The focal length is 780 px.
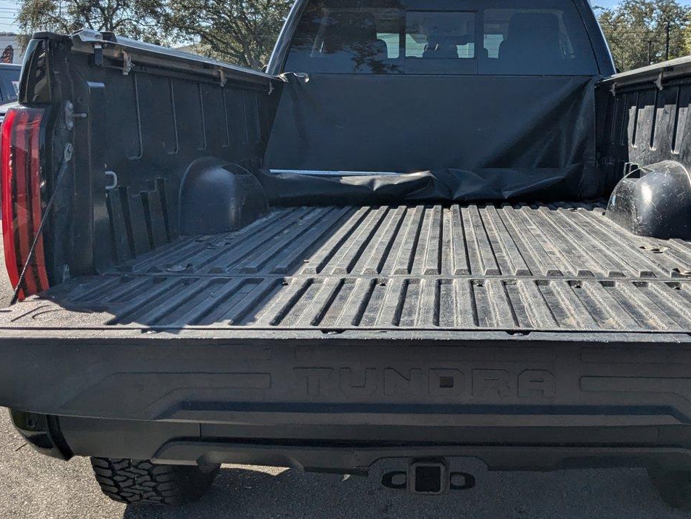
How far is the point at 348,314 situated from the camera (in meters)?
2.24

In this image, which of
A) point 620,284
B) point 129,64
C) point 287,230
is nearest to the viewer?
point 620,284

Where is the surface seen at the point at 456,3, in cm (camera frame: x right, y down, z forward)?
(71, -166, 486)

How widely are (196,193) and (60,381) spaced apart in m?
1.62

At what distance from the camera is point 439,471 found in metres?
2.18

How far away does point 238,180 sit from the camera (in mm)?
3817

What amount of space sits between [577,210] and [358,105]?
5.02 ft

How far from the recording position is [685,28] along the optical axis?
163ft

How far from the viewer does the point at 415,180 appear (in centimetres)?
447

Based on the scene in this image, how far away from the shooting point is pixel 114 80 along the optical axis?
9.70 feet

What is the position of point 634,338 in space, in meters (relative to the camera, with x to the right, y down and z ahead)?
(0.73, 0.20, 1.93)

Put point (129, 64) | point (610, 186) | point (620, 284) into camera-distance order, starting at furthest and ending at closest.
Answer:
point (610, 186) > point (129, 64) > point (620, 284)

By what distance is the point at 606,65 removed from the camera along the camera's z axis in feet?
15.4

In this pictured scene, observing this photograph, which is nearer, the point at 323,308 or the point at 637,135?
the point at 323,308

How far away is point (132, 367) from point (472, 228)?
1.97m

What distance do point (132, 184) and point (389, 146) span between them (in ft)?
6.71

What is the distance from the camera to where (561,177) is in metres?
4.51

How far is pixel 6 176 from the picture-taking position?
2593 millimetres

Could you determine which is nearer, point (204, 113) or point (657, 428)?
point (657, 428)

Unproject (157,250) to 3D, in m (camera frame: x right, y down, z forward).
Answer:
(-0.75, -0.04, 3.24)

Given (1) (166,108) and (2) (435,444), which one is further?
(1) (166,108)

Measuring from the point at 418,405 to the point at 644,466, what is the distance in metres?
0.74

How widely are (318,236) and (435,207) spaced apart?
1090 mm
